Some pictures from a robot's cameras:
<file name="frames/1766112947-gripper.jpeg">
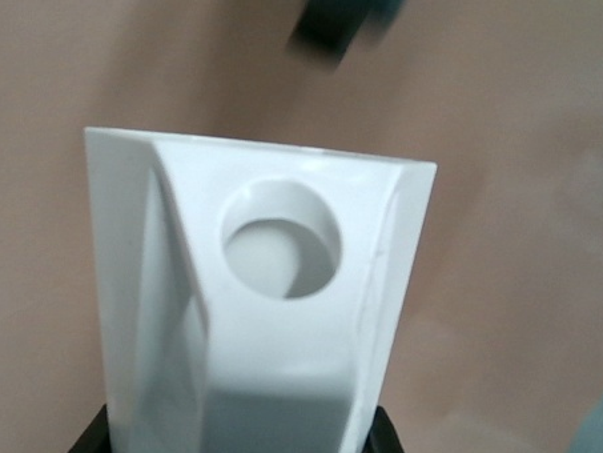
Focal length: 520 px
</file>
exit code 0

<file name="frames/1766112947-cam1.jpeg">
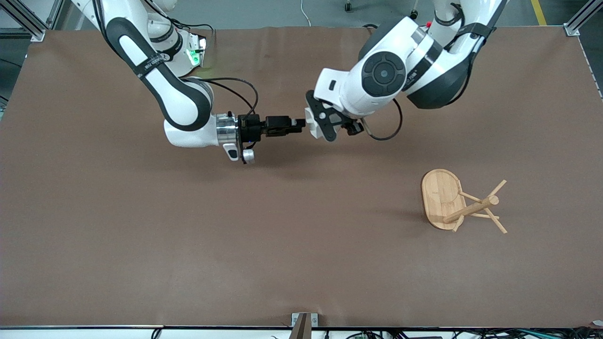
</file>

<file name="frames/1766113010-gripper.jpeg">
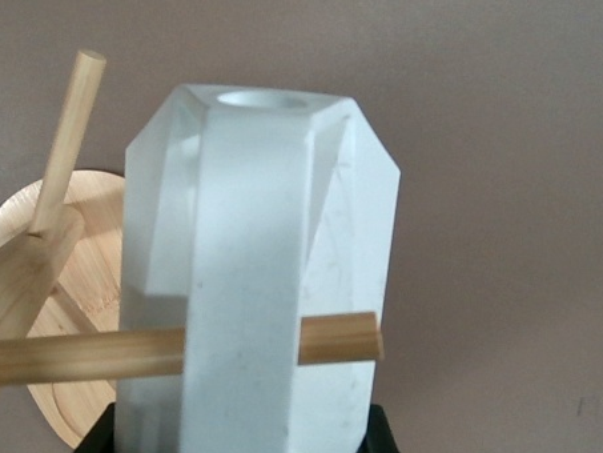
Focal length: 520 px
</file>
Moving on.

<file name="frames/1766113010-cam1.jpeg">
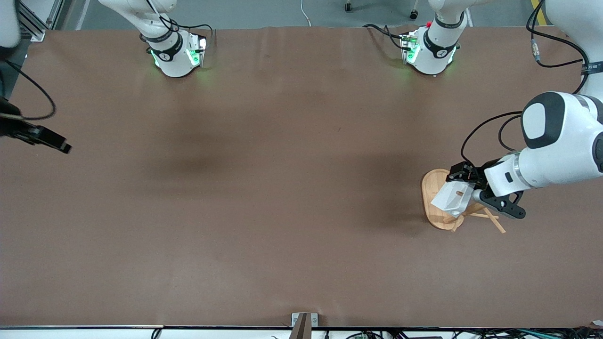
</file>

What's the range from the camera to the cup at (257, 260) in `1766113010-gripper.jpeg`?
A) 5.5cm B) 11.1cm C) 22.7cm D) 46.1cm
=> B)
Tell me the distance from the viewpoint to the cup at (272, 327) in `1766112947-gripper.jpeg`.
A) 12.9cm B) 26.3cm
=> A)
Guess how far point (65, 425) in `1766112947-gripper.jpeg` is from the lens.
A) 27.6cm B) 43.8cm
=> B)
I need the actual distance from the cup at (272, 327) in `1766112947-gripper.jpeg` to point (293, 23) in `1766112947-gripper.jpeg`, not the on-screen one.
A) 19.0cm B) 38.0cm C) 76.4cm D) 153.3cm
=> B)
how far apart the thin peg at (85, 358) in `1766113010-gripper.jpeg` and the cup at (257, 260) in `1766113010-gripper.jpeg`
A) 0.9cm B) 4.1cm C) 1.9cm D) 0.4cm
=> B)
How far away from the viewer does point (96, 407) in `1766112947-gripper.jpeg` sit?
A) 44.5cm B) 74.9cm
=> A)
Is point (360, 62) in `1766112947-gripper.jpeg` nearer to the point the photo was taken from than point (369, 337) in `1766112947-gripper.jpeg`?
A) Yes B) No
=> B)
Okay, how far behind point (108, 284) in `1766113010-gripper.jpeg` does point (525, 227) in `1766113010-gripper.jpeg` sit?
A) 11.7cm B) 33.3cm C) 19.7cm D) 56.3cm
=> A)
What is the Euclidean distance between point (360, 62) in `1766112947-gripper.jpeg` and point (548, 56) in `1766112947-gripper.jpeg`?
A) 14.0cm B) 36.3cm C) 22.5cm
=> C)
